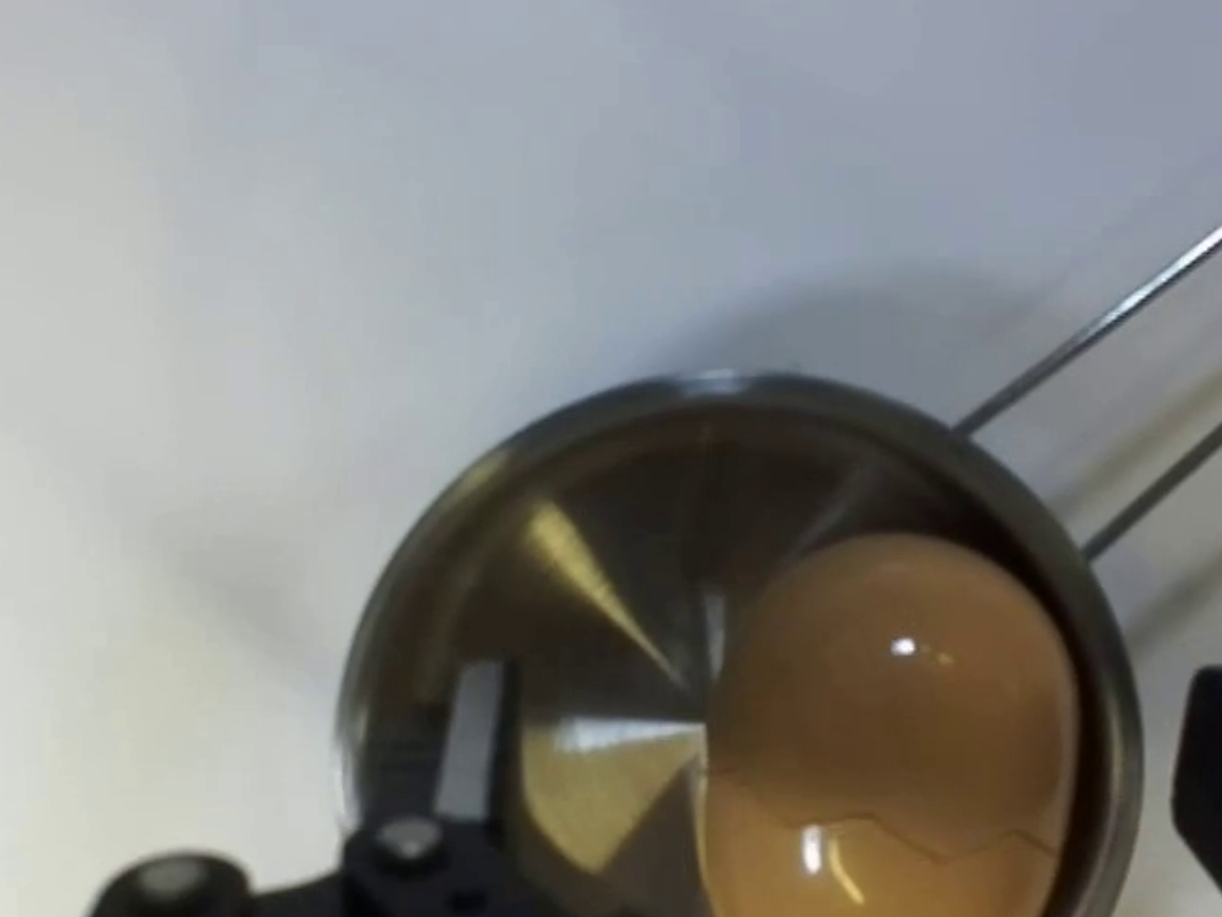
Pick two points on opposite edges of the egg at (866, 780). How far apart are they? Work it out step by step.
Actual span ≈ 4.5 cm
Edges: (707, 766), (1070, 799)
Span in pixels = √((1070 - 707)² + (799 - 766)²) = 364 px
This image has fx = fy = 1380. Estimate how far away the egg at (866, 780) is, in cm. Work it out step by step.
Distance = focal length × actual span / span in pixels = 1380 × 4.5 / 364 = 17.1 cm
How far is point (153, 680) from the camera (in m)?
0.213
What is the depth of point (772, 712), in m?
0.177
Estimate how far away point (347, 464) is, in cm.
20.5
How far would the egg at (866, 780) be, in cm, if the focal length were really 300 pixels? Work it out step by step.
Distance = focal length × actual span / span in pixels = 300 × 4.5 / 364 = 3.7 cm
